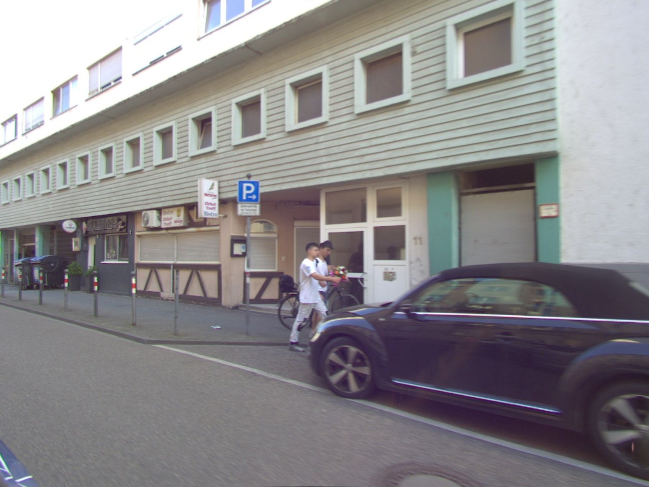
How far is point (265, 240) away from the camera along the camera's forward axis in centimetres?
1131

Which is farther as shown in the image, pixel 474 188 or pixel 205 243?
pixel 205 243

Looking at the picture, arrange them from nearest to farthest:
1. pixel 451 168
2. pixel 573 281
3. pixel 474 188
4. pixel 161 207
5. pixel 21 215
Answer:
pixel 573 281
pixel 451 168
pixel 474 188
pixel 161 207
pixel 21 215

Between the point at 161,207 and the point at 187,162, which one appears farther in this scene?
the point at 161,207

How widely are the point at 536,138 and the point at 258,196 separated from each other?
470 cm

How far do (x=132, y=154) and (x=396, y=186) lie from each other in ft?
33.3

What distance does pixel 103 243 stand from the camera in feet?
50.6

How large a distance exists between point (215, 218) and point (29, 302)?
7511mm

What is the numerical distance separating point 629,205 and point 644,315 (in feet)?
11.3

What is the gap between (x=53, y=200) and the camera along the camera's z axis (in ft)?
57.1

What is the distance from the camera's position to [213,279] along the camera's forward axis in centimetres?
1135

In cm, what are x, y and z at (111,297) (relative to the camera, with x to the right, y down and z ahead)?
(-769, 189, 1438)

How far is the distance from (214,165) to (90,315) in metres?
4.87

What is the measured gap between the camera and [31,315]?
10.4m

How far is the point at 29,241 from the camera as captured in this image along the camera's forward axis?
77.5 feet

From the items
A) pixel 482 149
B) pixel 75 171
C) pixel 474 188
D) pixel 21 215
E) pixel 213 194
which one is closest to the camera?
pixel 482 149

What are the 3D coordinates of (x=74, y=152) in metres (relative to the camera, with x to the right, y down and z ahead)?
(-10.25, -3.62, 16.29)

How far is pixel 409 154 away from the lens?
7482 mm

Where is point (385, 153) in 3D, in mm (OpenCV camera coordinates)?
(1170, -1667, 7766)

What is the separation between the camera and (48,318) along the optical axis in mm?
9962

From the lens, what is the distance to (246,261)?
36.9 ft

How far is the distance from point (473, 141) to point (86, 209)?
14.6m

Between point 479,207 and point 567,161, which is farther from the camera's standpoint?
point 479,207
